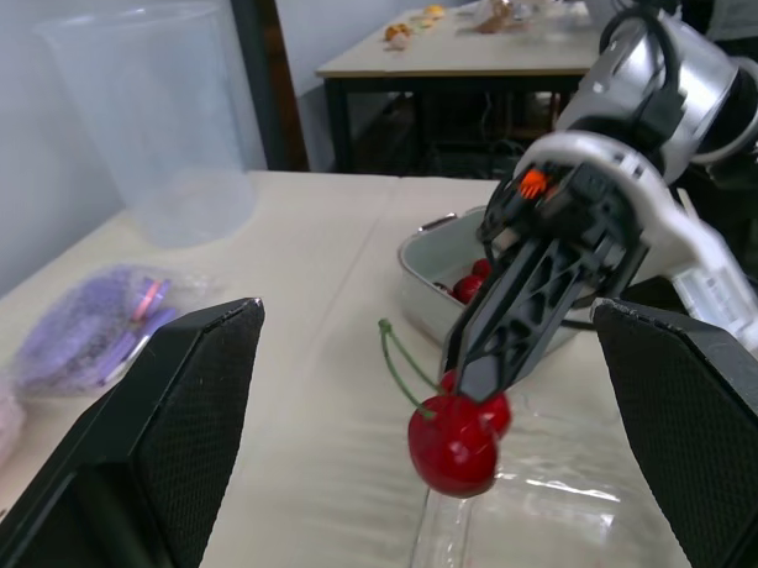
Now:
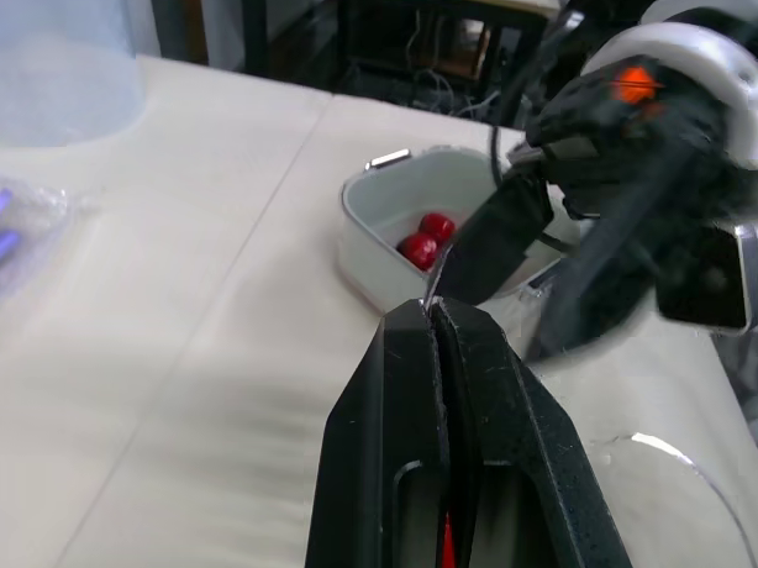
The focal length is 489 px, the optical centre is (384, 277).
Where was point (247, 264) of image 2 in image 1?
[335, 317]
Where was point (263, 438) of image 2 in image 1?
[350, 442]
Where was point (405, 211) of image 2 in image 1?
[460, 263]
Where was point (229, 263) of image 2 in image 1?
[321, 317]
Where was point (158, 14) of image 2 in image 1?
[263, 135]
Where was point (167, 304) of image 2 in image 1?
[277, 350]
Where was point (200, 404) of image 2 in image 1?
[303, 419]
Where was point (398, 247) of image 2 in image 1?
[453, 290]
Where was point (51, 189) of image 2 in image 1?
[196, 275]
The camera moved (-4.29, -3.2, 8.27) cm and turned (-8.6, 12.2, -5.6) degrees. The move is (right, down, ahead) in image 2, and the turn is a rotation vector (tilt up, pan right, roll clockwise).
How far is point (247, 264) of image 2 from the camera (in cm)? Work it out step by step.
Same point in image 1: (335, 317)
Lens distortion: small
Corrected for the turn = (335, 317) rotated by (8.6, -12.2, 5.6) degrees = (226, 233)
Disparity in y = 233 - 264 = -31 px
Pixels from centre = 233 - 277 = -44 px
Depth = (focal length · move down - pixels from centre · move ahead) / disparity = (489 · (-3.2) - (-44) · 8.27) / (-31) = (-1564.8 - (-363.88)) / (-31) = -1200.92 / (-31) = 38.7 cm
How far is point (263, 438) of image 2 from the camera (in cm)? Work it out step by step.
Same point in image 1: (350, 442)
Lens distortion: small
Corrected for the turn = (350, 442) rotated by (8.6, -12.2, 5.6) degrees = (233, 359)
Disparity in y = 359 - 438 = -79 px
Pixels from centre = 359 - 277 = 82 px
Depth = (focal length · move down - pixels from centre · move ahead) / disparity = (489 · (-3.2) - 82 · 8.27) / (-79) = (-1564.8 - 678.14) / (-79) = -2242.94 / (-79) = 28.4 cm
